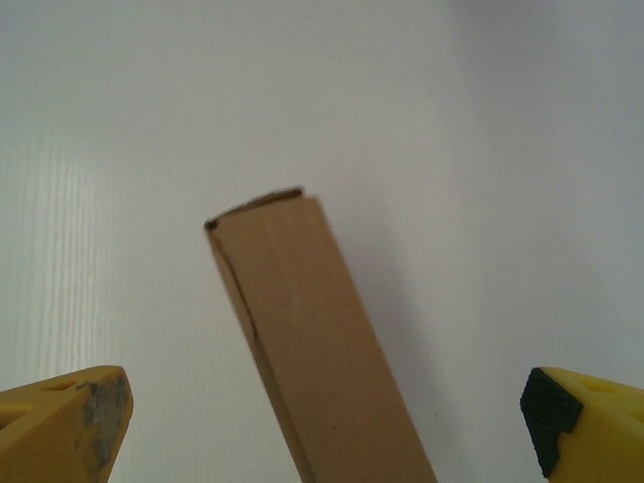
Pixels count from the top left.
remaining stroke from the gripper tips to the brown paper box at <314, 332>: 0.043 m
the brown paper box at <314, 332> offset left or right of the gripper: left by 0.005 m
